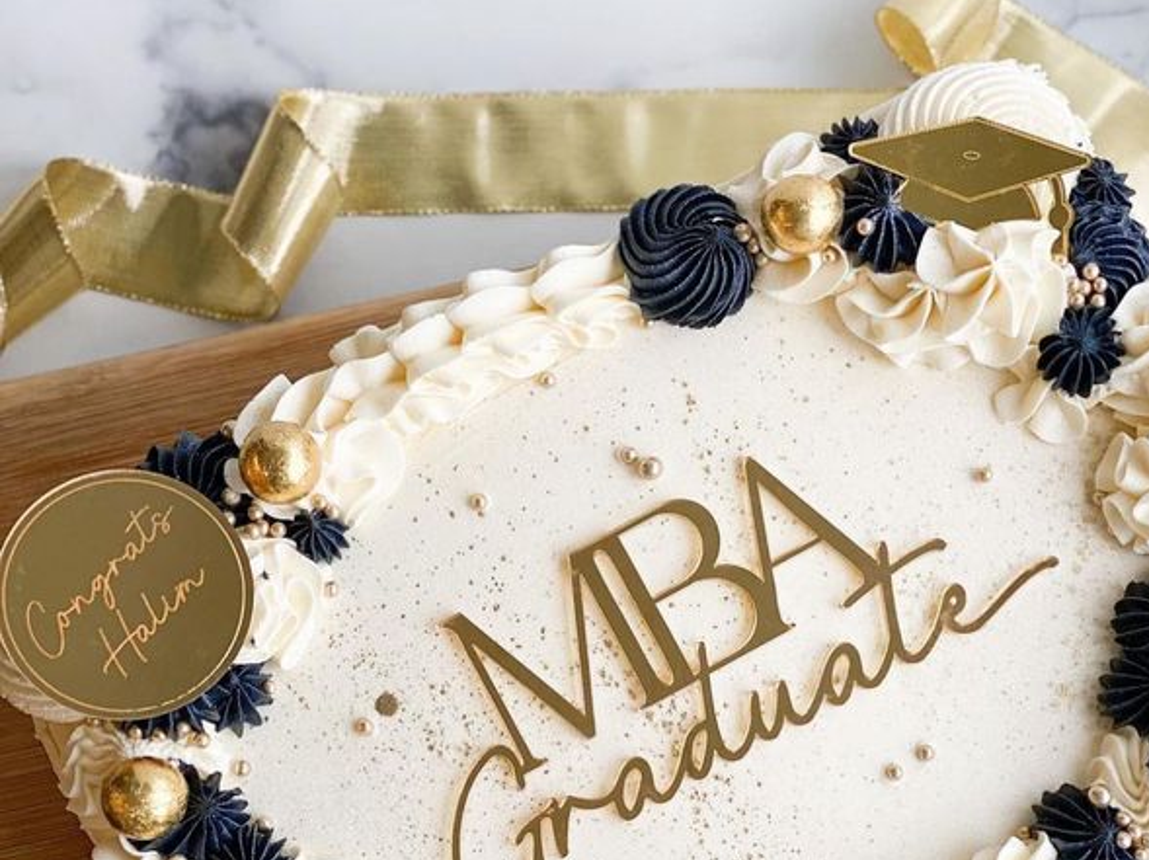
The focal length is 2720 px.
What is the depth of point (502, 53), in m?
0.91
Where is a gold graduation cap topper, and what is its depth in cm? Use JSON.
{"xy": [976, 172], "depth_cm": 73.0}
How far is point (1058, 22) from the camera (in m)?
0.93
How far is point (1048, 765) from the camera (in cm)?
75.5
